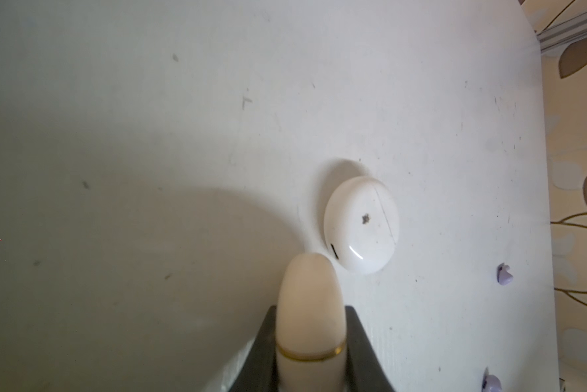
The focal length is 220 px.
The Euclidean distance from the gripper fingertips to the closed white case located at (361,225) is 46 mm.
